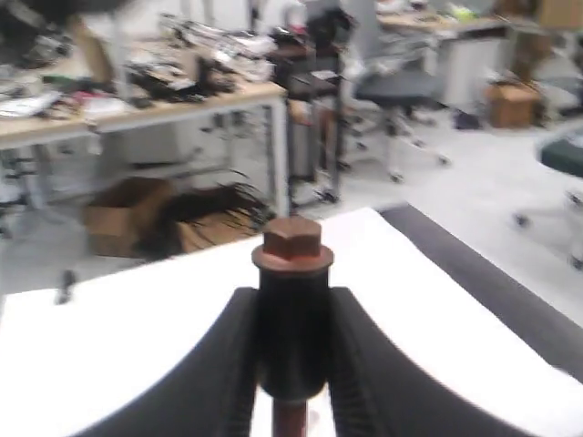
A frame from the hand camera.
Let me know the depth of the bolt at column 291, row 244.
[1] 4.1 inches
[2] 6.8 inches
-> 1
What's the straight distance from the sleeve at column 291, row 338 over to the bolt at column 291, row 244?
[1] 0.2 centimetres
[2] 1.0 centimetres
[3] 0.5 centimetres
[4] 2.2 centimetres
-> 4
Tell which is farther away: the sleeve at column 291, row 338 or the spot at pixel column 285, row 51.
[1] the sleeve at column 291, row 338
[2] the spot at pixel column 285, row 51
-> 2
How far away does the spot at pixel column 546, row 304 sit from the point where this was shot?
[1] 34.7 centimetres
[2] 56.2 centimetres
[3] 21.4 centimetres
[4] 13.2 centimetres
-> 2
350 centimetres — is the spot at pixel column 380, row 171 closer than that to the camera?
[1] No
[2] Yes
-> 2
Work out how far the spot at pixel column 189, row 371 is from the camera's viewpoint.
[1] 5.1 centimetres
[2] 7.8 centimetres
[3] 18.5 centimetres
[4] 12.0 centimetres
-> 2
